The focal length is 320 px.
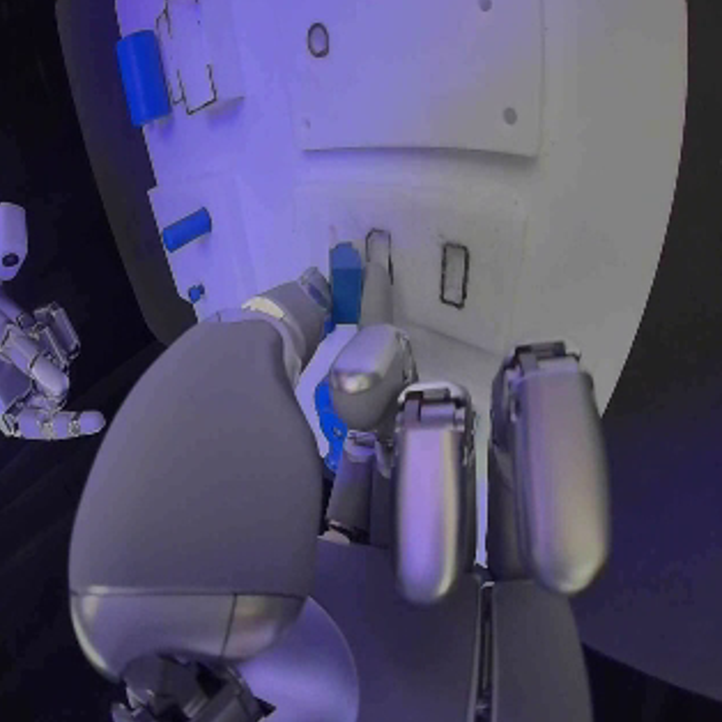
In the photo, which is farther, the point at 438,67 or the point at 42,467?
the point at 42,467

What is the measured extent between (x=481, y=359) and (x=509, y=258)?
1.89 inches

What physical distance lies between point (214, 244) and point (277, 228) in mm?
69

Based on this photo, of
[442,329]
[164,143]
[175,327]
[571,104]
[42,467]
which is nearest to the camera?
[571,104]

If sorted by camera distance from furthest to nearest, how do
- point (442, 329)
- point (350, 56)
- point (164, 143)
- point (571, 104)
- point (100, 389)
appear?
point (100, 389) → point (164, 143) → point (442, 329) → point (350, 56) → point (571, 104)

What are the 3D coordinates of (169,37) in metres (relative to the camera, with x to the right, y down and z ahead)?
(-0.124, -0.179, 0.145)

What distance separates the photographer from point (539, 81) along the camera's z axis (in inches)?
3.20

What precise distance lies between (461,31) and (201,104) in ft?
0.48

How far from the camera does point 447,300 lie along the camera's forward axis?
0.467 feet

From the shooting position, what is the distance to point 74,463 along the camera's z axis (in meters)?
0.64

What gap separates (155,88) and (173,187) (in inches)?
2.86

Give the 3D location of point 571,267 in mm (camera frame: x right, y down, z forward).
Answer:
(82, -28, 107)

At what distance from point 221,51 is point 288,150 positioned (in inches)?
2.49

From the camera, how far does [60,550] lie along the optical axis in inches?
18.29

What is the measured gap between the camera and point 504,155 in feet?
0.34

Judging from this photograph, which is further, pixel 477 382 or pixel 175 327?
pixel 175 327

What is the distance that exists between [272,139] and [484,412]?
17.0 cm

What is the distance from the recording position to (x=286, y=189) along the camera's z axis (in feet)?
0.56

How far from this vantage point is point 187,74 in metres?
0.14

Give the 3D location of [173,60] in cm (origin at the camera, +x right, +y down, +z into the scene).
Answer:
(-12.2, -16.7, 15.3)

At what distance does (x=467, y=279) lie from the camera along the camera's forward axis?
5.21 inches

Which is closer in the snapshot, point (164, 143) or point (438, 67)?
point (438, 67)

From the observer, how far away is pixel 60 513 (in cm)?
52.8
